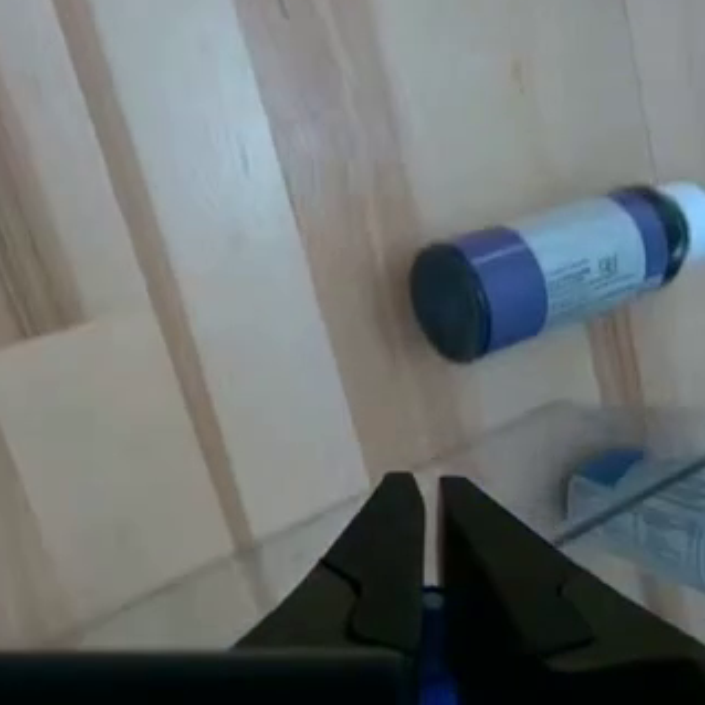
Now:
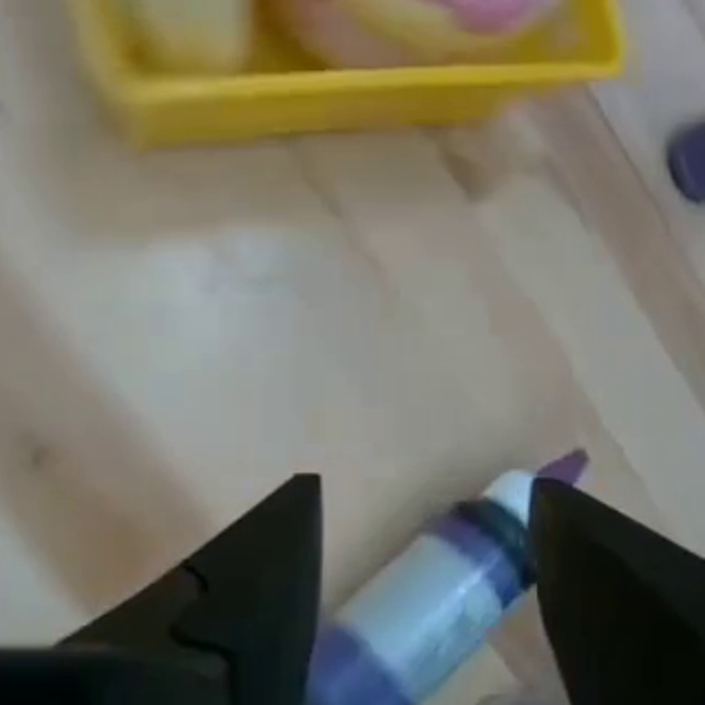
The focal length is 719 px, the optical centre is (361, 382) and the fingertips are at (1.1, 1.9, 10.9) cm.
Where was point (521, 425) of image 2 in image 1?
[695, 160]
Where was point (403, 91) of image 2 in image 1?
out of view
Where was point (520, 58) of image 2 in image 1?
out of view
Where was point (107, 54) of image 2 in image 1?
out of view
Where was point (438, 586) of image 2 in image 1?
[600, 226]
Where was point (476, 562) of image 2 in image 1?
[639, 222]
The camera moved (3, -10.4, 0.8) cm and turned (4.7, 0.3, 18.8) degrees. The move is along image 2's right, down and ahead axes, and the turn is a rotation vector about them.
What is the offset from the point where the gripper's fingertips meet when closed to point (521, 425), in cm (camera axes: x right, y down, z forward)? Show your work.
Same point in image 1: (695, 160)
Lens distortion: small
Without the rotation = (695, 160) rotated by (-4.7, -0.3, -18.8) degrees = (604, 131)
Shift in y = 131 - 425 = -294 px
Pixels from centre = 131 - 382 = -251 px
Depth = (focal length · move down - pixels from centre · move ahead) / shift = (719 · (-10.4) - (-251) · 0.8) / (-294) = (-7477.6 - (-200.8)) / (-294) = -7276.8 / (-294) = 24.8 cm
Right of the camera = (x - centre x) · depth / focal length = (521 - 361) · 24.8 / 719 = 5.5 cm
Down from the camera = (y - centre y) · depth / focal length = (425 - 382) · 24.8 / 719 = 1.5 cm
Offset = (right, down, depth) - fingertips = (5.5, 1.5, 24.8) - (1.1, 1.9, 10.9) = (4.4, -0.4, 13.9) cm
Between the fingers? no
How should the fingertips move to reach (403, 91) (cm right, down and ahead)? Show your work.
Same point in image 1: out of view, so can't triangulate
Estimated depth ≈ 19.2 cm
Right of the camera = (x - centre x) · depth / focal length = (403 - 361) · 19.2 / 719 = 1.1 cm
Down from the camera = (y - centre y) · depth / focal length = (91 - 382) · 19.2 / 719 = -7.8 cm
Offset = (right, down, depth) - fingertips = (1.1, -7.8, 19.2) - (1.1, 1.9, 10.9) = (0.0, -9.7, 8.3) cm
Between the fingers? no
